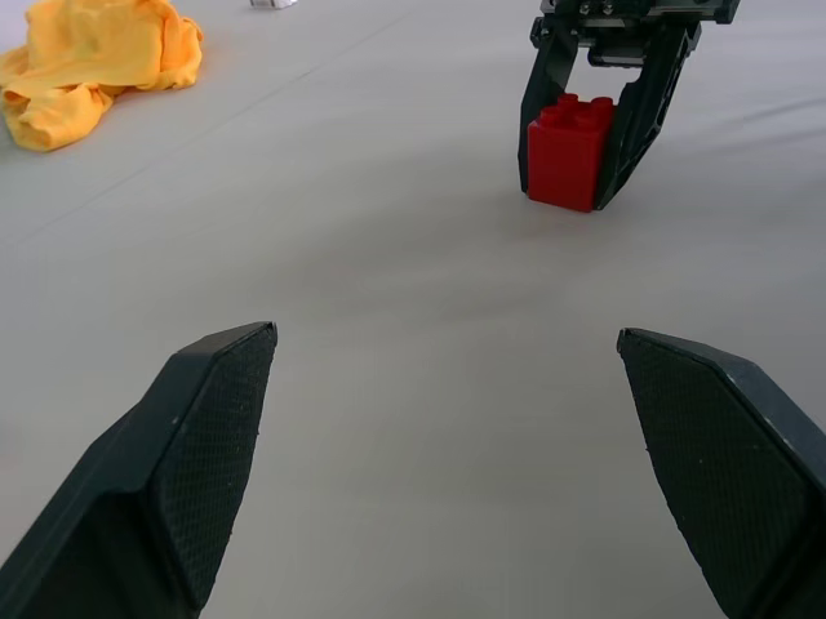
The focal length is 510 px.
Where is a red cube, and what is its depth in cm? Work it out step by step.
Position in the image: (569, 151)
Endpoints: (552, 204), (576, 96)
Size in pixels = sqrt((576 - 552)^2 + (204 - 96)^2) = 111 px
Physical size ≈ 4.9 cm
Depth = focal length * physical size / size in pixels = 510 * 4.9 / 111 = 22.5 cm
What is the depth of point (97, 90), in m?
0.458
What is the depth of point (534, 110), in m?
0.240
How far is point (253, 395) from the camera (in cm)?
8.9
